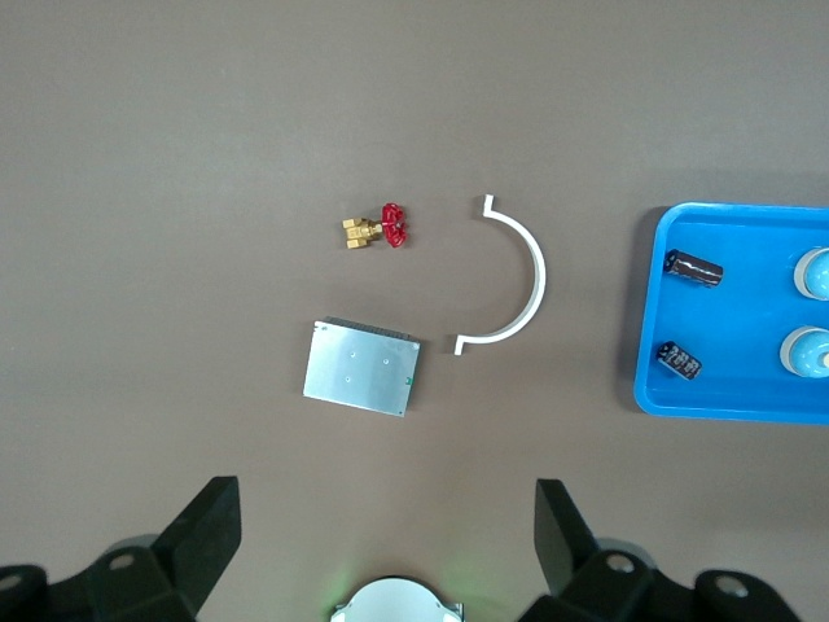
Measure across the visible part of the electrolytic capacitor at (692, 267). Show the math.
Physical span ≈ 6.7 cm
Opposite edges: (666, 259), (721, 277)
Span in the image = sqrt((721 - 666)^2 + (277 - 259)^2) = 58 px
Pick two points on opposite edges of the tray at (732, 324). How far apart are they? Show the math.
Physical span ≈ 26.2 cm
Opposite edges: (731, 418), (741, 205)
Span in the image = sqrt((741 - 731)^2 + (418 - 205)^2) = 213 px
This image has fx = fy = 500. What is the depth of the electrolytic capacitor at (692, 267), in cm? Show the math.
Depth = focal length * physical span / span in the image = 500 * 6.7 / 58 = 57.8 cm
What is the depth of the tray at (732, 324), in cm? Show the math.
Depth = focal length * physical span / span in the image = 500 * 26.2 / 213 = 61.5 cm
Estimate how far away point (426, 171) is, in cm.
60.6
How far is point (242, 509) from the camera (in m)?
0.705
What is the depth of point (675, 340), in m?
0.638
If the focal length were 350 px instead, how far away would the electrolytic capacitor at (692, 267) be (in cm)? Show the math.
Depth = focal length * physical span / span in the image = 350 * 6.7 / 58 = 40.4 cm
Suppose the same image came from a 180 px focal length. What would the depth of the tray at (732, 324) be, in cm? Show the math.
Depth = focal length * physical span / span in the image = 180 * 26.2 / 213 = 22.1 cm
